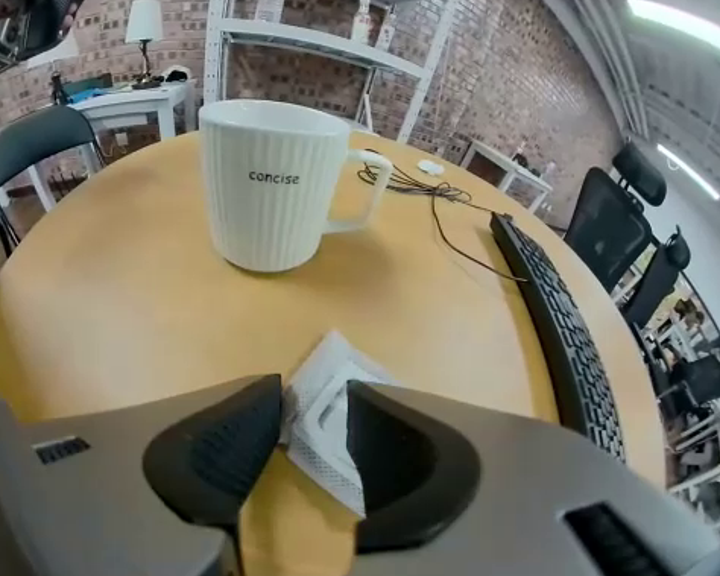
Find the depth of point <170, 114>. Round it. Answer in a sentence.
The image puts point <170, 114> at a depth of 0.52 m.
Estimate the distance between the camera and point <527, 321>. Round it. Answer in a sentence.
In this image, the depth of point <527, 321> is roughly 0.22 m.
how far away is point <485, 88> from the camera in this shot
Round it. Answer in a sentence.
In camera coordinates, point <485, 88> has a depth of 1.44 m.
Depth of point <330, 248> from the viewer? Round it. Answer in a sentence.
In this image, the depth of point <330, 248> is roughly 0.18 m.
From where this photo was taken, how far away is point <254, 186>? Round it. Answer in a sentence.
Point <254, 186> has a depth from the camera of 0.09 m.
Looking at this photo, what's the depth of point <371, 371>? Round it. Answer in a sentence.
The camera is separated from point <371, 371> by 0.12 m.
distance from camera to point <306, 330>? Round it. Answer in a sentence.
The z-distance from the camera to point <306, 330> is 0.13 m.
